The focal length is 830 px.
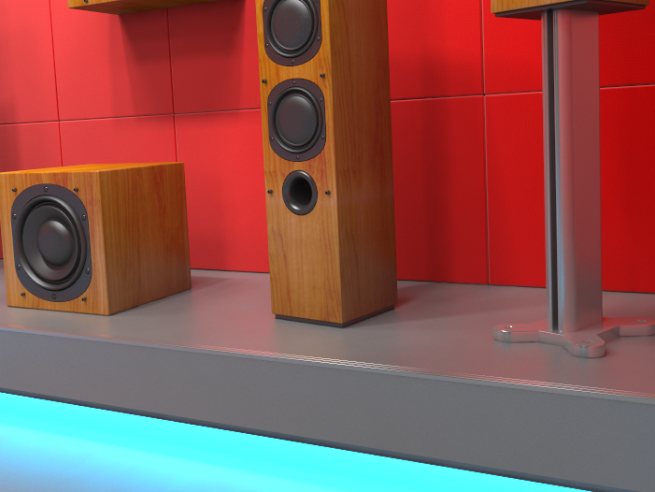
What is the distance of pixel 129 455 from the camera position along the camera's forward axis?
5.94 feet

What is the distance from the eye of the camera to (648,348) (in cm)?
159

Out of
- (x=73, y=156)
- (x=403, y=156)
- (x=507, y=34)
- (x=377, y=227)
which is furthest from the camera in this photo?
(x=73, y=156)

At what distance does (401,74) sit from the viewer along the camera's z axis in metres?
2.24

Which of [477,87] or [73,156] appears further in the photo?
[73,156]

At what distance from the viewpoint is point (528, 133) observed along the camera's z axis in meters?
2.12

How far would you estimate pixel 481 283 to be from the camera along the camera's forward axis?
7.34 feet

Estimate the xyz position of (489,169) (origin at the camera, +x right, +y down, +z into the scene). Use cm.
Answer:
(42, -20, 218)

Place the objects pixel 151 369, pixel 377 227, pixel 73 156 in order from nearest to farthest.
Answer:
pixel 151 369
pixel 377 227
pixel 73 156

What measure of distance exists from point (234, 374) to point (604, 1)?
3.26 ft

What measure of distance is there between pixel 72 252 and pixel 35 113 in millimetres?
1004

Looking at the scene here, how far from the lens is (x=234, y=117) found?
2.50 meters

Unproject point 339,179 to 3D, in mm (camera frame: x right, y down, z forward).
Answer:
(26, -144, 1785)

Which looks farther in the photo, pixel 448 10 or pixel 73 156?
pixel 73 156

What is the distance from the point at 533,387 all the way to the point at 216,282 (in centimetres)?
122

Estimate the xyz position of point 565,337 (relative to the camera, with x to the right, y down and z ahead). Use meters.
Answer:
(0.45, 0.17, 1.61)

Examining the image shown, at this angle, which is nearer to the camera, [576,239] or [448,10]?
[576,239]

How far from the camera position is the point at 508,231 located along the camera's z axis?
218 centimetres

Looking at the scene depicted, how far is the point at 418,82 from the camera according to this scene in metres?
2.23

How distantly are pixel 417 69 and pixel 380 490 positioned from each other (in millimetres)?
1131

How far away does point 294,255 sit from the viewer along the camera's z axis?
6.15ft

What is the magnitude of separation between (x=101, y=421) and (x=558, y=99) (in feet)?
4.25

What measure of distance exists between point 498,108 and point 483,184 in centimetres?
20
